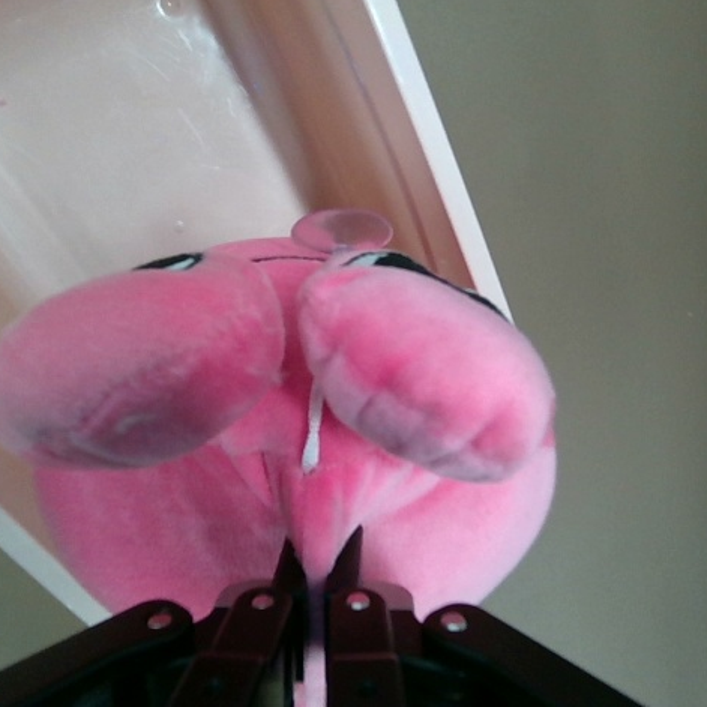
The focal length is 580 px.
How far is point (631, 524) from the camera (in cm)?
56.9
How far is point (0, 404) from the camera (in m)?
0.125
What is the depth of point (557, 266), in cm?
43.9
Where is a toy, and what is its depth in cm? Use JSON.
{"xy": [221, 403], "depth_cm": 13.5}
